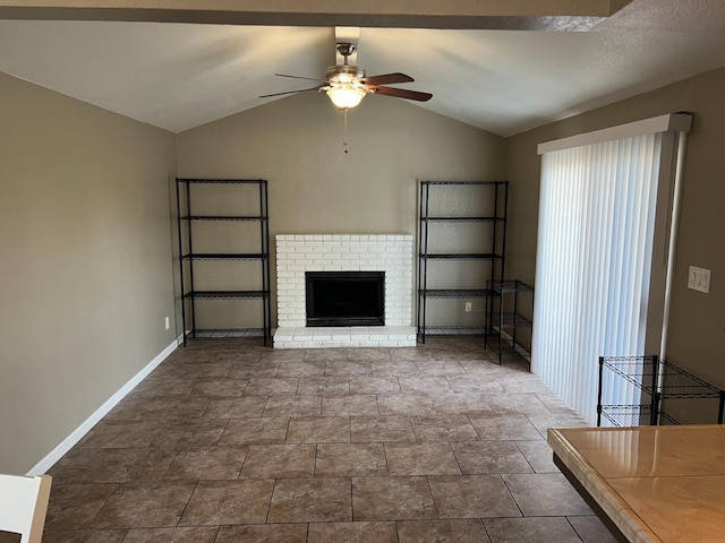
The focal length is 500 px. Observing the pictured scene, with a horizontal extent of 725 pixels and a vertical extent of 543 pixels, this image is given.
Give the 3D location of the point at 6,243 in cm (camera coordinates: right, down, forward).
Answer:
(-190, -15, 264)

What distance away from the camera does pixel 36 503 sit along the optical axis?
1.23 meters

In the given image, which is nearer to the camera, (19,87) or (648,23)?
(648,23)

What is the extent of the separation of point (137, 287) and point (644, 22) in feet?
13.6

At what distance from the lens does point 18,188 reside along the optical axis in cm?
275

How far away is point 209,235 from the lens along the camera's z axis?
18.7ft

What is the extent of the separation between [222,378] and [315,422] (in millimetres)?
1312

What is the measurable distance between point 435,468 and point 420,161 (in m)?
3.66

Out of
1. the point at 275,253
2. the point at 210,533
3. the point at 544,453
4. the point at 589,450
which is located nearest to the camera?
the point at 589,450

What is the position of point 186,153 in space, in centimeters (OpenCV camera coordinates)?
(-197, -133, 556)

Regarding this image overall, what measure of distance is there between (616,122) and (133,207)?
3874 mm

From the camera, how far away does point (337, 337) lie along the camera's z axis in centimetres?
548

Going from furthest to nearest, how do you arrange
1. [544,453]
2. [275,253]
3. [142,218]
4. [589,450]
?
[275,253] > [142,218] > [544,453] > [589,450]

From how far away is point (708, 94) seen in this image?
8.03 ft

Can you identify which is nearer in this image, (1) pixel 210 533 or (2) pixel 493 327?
(1) pixel 210 533

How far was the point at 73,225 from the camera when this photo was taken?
332cm

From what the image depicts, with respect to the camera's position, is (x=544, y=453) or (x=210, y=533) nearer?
(x=210, y=533)

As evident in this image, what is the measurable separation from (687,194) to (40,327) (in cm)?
371

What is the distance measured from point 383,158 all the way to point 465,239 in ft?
4.43

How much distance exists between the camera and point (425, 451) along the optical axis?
3.22 meters

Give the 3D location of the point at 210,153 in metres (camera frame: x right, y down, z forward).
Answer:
(-1.71, -1.33, 5.57)

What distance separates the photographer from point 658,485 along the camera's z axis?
128cm

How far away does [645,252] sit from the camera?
293 cm
